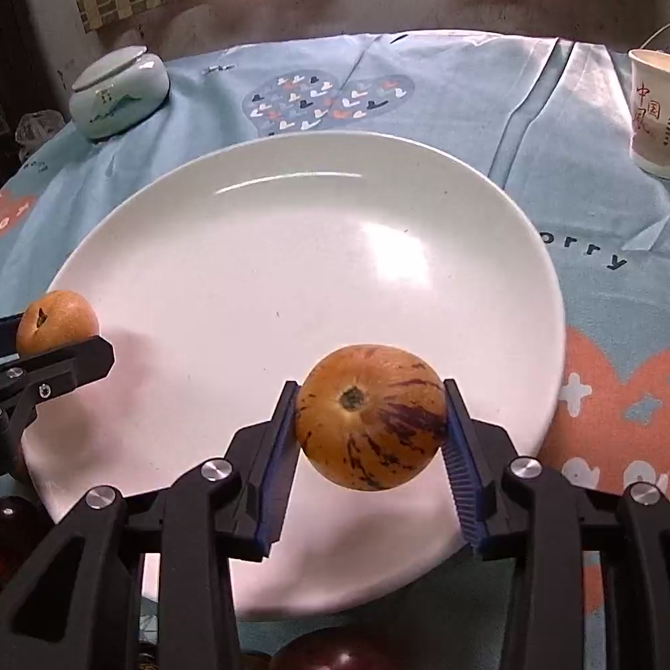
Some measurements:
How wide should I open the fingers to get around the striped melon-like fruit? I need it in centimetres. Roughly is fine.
about 4 centimeters

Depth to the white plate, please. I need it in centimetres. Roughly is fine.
about 22 centimeters

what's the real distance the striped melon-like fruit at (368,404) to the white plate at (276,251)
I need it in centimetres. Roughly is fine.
about 14 centimeters

